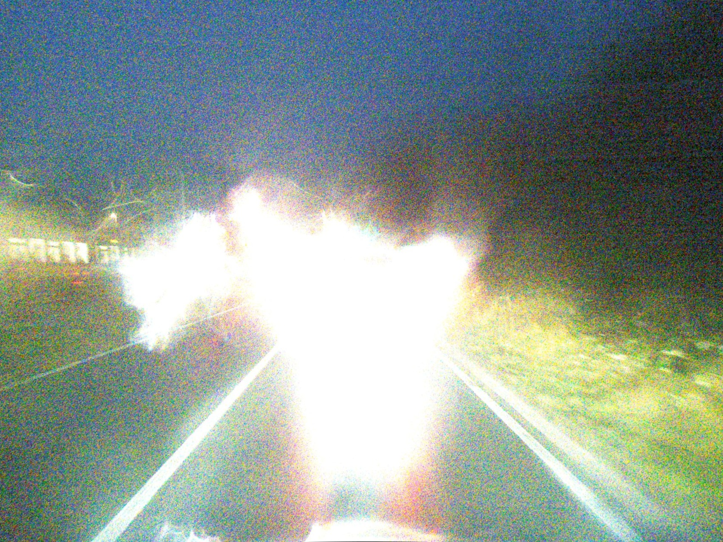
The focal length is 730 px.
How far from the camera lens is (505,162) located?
38.2m

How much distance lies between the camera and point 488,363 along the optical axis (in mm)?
10576

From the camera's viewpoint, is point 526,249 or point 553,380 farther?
point 526,249

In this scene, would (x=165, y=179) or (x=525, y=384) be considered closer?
(x=525, y=384)

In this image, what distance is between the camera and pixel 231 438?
265 inches

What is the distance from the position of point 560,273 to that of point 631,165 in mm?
3850

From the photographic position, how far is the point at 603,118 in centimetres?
2275

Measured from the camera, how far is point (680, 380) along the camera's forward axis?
7.01m

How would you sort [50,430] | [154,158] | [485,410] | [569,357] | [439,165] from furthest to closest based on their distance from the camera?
[439,165], [154,158], [569,357], [485,410], [50,430]

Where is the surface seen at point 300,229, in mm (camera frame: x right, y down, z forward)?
(-936, -612, 11240)

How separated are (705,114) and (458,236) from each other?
19.1 metres

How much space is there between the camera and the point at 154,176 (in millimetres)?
30215

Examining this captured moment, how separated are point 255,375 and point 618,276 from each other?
380 inches

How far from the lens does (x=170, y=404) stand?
7831 millimetres

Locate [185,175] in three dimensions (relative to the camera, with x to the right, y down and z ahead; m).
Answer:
(-7.31, -3.80, 30.22)

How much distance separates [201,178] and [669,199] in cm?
2015

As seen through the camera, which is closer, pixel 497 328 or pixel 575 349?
pixel 575 349

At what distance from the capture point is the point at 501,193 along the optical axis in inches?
1326

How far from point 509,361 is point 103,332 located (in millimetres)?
8995

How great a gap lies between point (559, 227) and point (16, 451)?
52.3 ft

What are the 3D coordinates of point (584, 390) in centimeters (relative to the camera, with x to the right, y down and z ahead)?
(256, 130, 839)

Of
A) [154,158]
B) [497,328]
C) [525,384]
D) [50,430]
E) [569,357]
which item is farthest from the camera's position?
[154,158]

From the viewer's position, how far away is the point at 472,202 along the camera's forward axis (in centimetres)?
3964
